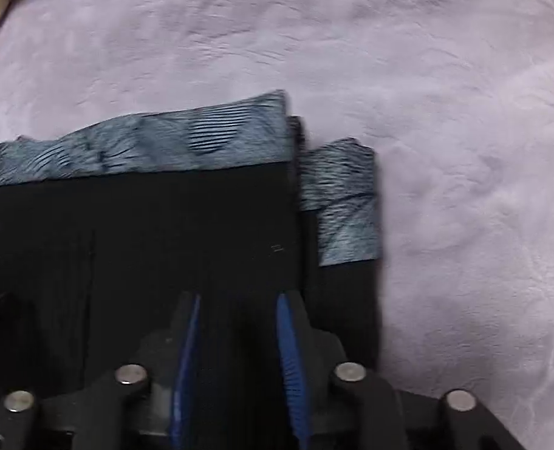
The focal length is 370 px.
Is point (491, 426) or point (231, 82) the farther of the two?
point (231, 82)

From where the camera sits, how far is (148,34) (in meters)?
0.26

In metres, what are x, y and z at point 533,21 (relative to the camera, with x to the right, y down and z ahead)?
(0.166, -0.122, 0.167)

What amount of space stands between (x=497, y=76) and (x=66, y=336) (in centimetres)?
29.8

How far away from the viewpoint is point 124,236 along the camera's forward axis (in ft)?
0.61

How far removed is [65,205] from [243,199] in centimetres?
11.3

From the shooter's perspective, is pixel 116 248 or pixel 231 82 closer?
pixel 116 248

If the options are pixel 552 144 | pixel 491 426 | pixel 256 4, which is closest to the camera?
pixel 491 426

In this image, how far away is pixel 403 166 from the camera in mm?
195

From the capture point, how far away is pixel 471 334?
164 mm

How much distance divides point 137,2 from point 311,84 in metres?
0.19

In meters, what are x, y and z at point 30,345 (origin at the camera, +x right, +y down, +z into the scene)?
(-0.161, 0.083, 0.200)

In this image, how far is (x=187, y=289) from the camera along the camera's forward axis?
0.17m

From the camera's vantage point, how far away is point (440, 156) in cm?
18.8

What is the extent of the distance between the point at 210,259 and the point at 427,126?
13.8cm

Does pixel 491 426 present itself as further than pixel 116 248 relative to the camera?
No

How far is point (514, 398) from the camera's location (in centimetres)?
14.9

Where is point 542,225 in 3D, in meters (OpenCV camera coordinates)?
(0.140, 0.002, 0.160)

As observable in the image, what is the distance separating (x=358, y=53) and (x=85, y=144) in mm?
172

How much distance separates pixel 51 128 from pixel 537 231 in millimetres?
384

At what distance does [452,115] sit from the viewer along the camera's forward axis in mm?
188

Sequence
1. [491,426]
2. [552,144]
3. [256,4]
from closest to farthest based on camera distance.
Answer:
[491,426] < [552,144] < [256,4]

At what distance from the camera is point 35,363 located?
19.8 cm
